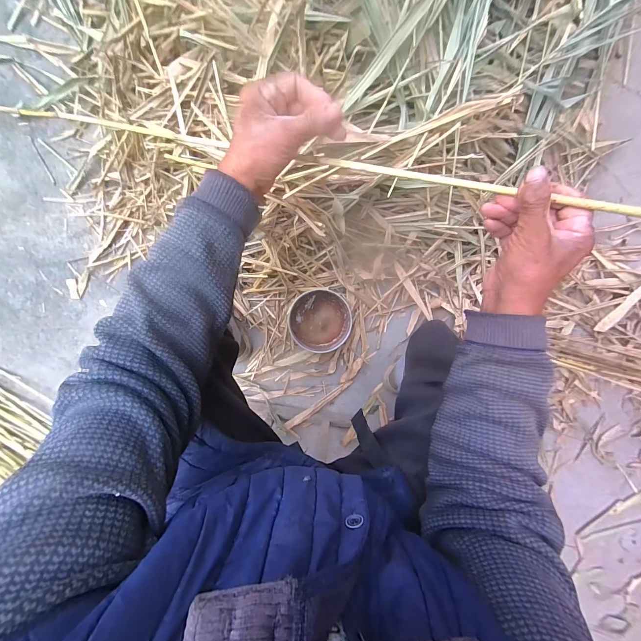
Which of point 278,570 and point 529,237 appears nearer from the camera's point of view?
point 278,570

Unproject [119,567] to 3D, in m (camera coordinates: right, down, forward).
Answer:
(-0.116, 0.142, 0.171)

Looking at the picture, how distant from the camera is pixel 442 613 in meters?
0.194

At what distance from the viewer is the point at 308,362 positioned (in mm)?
842

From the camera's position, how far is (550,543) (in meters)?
0.271

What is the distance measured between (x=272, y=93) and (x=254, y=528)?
0.368 metres

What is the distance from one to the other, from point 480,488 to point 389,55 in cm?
62.9

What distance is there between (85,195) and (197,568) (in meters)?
0.937

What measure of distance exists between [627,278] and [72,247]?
1454 mm

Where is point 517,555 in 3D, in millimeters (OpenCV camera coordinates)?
(167, 199, 253)

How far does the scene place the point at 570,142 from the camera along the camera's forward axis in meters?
0.719

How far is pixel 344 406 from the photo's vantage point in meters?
0.855

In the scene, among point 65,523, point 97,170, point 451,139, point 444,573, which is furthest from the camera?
point 97,170

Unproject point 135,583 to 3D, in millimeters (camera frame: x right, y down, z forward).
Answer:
(-94, 133, 151)

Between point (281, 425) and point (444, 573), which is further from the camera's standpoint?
point (281, 425)

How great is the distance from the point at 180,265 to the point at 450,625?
339 millimetres

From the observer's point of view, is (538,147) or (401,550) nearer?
(401,550)

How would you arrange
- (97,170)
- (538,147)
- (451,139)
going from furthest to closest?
1. (97,170)
2. (538,147)
3. (451,139)

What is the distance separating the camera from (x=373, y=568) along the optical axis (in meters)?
0.220

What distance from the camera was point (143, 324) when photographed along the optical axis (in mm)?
261

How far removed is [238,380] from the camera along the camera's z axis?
0.844 m

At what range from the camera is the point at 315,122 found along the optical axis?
0.928ft

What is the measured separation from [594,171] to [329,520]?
1015 millimetres
